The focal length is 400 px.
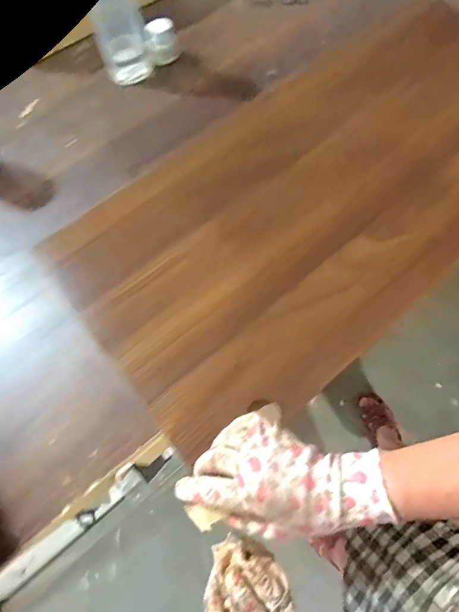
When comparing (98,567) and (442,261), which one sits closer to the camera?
(98,567)

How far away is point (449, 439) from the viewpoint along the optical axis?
1.059 ft

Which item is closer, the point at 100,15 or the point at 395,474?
the point at 395,474

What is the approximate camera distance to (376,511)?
31.7cm

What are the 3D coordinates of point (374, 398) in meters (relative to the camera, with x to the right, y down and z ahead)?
(0.437, 0.280, 1.212)

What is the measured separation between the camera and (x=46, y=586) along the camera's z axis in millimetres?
1023

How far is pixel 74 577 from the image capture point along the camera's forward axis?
1048 mm

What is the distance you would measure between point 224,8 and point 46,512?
30.83 inches

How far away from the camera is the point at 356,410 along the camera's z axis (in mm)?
1203

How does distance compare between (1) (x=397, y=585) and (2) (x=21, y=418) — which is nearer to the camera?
(1) (x=397, y=585)

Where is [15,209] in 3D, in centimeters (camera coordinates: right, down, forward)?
(-30.0, -13.6, 56.7)

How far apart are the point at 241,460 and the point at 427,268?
1199 mm

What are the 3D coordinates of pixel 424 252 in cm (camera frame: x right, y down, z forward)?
(63.6, -17.5, 131.4)

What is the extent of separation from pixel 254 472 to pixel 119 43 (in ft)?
2.027

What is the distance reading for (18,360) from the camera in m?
0.476

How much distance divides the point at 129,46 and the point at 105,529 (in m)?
1.128

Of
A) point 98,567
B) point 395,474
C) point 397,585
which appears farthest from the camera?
point 98,567

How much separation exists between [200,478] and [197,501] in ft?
0.059

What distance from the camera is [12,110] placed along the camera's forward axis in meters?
0.621

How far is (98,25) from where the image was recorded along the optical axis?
1.887 feet

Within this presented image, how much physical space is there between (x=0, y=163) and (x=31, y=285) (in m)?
0.200

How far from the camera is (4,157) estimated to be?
1.931ft

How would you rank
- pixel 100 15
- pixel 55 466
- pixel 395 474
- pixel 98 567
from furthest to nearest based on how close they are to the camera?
pixel 98 567
pixel 100 15
pixel 55 466
pixel 395 474
